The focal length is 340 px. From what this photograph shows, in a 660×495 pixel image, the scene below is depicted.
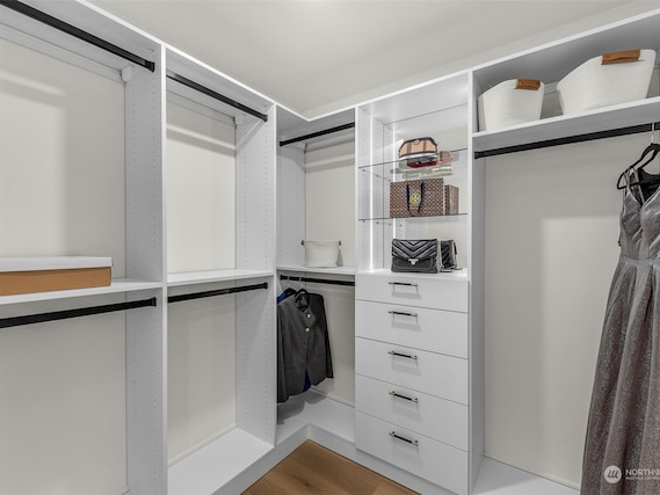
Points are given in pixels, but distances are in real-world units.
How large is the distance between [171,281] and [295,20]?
4.78 feet

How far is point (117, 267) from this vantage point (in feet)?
5.26

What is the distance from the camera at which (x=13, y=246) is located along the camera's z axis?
4.23ft

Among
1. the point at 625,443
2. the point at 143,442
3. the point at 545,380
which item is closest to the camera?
the point at 625,443

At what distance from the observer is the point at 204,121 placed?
202 centimetres

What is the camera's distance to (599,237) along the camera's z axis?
1699mm

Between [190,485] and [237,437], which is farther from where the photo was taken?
[237,437]

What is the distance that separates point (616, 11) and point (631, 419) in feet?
5.87

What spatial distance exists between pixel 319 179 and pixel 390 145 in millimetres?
621

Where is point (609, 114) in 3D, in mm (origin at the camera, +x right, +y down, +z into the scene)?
(1123, -538, 1390)

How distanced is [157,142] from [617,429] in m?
2.12

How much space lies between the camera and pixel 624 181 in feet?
5.12

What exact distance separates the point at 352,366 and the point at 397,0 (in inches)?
89.0

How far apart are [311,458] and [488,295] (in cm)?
148

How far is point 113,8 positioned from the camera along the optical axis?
5.17 ft

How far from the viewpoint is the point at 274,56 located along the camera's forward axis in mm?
2061

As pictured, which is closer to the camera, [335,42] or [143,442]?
[143,442]

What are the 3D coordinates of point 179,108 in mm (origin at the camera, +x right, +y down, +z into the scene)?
(-864, -797, 1889)

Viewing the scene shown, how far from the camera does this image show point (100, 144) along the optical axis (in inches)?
61.0

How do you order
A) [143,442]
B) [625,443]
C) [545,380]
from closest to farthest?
[625,443], [143,442], [545,380]

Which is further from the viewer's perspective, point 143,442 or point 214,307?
point 214,307

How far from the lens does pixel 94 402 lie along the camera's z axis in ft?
5.03

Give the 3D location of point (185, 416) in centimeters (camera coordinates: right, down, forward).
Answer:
(-85, 99, 194)
